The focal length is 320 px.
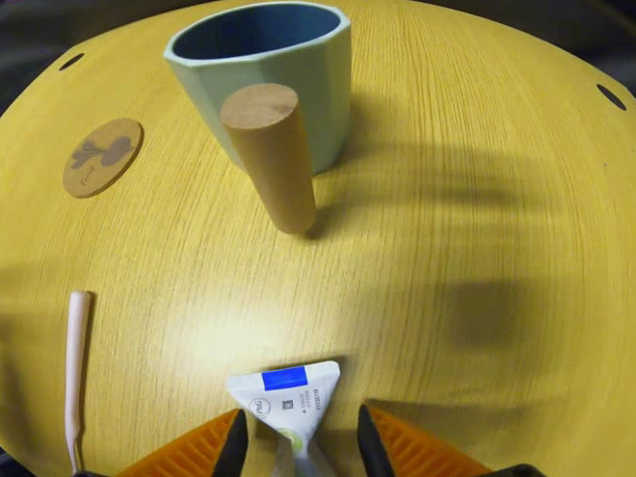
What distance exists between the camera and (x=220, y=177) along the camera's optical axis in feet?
0.64

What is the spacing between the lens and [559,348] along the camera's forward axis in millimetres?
140

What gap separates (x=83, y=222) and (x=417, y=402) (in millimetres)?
273

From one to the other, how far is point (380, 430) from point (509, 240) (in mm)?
145

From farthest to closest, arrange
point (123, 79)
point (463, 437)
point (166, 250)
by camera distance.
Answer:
point (123, 79), point (166, 250), point (463, 437)

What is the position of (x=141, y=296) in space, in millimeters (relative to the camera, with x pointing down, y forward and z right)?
(38, 168, -111)

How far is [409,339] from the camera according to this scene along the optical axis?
0.492 ft

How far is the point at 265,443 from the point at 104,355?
0.408 ft

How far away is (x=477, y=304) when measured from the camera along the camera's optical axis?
0.15 m

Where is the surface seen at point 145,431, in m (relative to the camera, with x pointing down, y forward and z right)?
(0.133, 0.135, -0.109)

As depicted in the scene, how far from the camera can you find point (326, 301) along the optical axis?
16.1 centimetres

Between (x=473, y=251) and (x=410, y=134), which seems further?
(x=410, y=134)

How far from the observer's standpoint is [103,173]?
0.20m

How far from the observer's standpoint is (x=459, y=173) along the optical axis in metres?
0.18

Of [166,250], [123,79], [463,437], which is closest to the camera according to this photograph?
[463,437]

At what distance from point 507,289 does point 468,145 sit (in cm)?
11.4

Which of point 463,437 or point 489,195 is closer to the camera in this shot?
point 463,437

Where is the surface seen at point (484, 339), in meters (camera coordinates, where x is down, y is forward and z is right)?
(0.060, 0.147, 0.095)

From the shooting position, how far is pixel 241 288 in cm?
16.6

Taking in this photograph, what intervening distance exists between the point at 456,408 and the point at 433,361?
0.04 meters

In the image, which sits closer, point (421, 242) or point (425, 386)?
point (425, 386)

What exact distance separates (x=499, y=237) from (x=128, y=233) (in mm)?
242

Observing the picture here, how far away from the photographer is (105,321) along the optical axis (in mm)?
163
